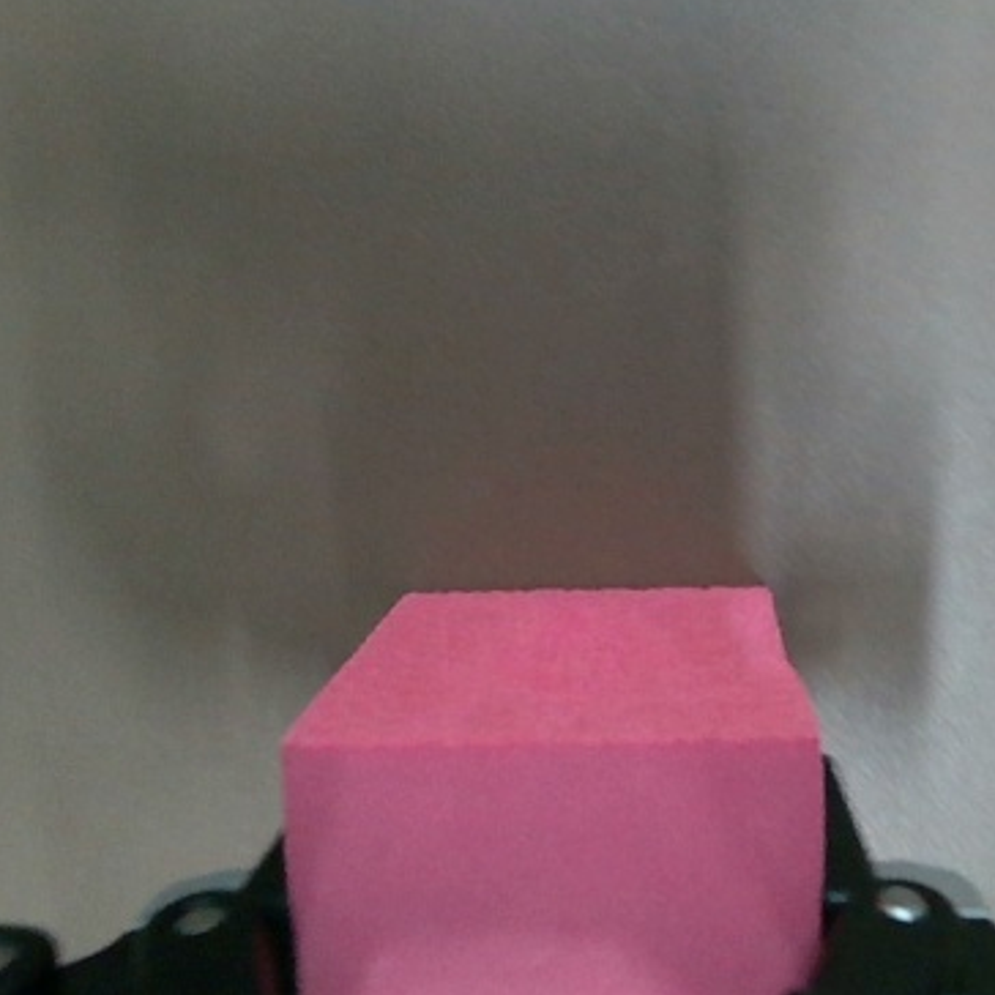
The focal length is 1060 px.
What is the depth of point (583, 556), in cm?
17.1
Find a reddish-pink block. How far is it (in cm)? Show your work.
Pixel: (556, 791)
Edge pixels: (288, 826), (821, 826)
Size in pixels = 821 - 288 = 533 px
True size ~ 5.7 cm
Distance from the camera = focal length * true size / size in pixels = 1060 * 5.7 / 533 = 11.3 cm
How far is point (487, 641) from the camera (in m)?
0.15
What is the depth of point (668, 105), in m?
0.17
